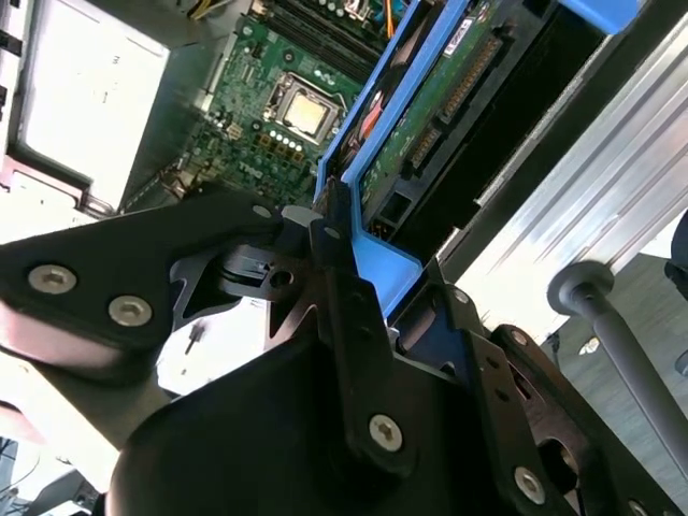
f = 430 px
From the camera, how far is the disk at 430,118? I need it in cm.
12 cm.
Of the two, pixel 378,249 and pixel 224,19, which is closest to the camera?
Pixel 378,249.
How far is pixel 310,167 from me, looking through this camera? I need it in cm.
45 cm.
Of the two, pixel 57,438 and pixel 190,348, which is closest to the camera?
Pixel 57,438.
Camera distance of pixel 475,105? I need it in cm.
12 cm.
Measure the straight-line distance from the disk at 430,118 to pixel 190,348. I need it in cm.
53 cm.
